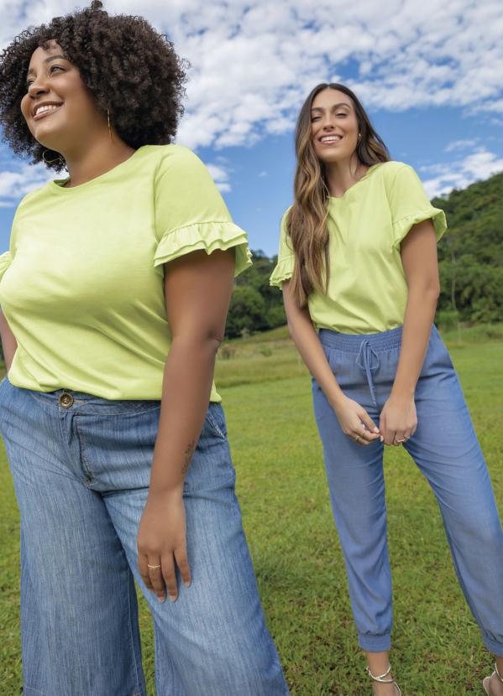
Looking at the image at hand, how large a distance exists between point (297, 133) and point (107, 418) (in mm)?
1434

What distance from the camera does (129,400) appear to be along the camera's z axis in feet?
3.97

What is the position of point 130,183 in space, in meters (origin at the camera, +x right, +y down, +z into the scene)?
(-0.24, -0.33, 1.21)

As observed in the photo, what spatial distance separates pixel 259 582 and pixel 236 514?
2.21 meters

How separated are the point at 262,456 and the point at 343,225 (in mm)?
4891

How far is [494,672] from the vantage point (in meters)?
2.15

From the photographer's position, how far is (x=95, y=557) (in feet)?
4.24

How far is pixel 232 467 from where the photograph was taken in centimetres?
128

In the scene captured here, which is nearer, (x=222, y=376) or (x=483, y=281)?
(x=222, y=376)

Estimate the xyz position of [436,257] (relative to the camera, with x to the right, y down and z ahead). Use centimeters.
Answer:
(61, -30, 199)

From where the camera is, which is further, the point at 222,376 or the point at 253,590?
the point at 222,376

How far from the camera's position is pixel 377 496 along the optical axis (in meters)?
2.11

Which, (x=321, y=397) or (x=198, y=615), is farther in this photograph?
(x=321, y=397)

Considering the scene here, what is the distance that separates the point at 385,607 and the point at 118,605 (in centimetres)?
115

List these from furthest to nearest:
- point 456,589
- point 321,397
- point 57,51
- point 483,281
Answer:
point 483,281 → point 456,589 → point 321,397 → point 57,51

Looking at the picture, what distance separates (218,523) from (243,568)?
0.32 feet

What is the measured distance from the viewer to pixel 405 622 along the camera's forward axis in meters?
2.76

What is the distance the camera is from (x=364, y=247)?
1985mm

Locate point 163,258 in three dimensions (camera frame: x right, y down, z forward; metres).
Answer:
(-0.16, -0.16, 1.10)

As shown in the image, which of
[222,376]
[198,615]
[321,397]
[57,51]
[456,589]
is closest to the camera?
[198,615]

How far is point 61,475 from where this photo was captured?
50.0 inches

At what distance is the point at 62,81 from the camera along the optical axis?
1300 mm

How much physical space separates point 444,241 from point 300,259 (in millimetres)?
58571
